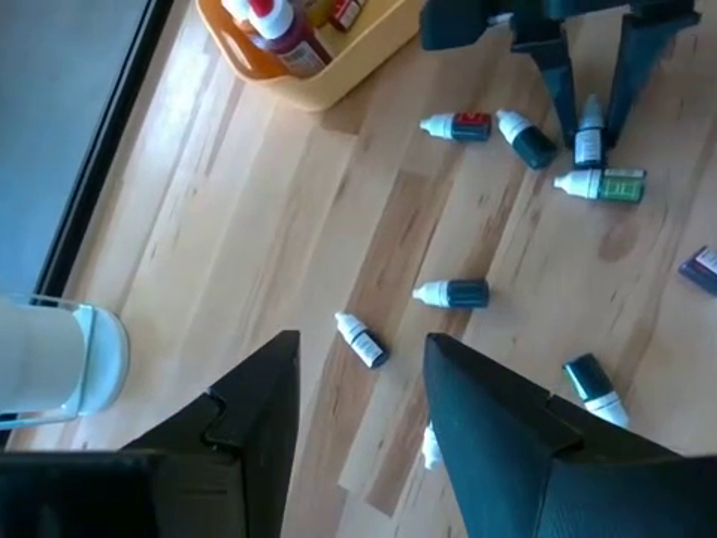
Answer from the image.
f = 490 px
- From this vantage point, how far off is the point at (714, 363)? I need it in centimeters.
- 27.4 centimeters, roughly.
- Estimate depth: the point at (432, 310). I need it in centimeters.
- Depth: 34.1 centimeters.
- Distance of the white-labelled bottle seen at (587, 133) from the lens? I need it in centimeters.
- Around 30.4 centimeters.
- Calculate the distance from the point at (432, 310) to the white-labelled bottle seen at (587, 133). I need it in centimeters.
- Around 14.7 centimeters, point to point.
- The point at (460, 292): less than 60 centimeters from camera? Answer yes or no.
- Yes.
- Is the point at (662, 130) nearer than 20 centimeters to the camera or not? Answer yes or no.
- No.
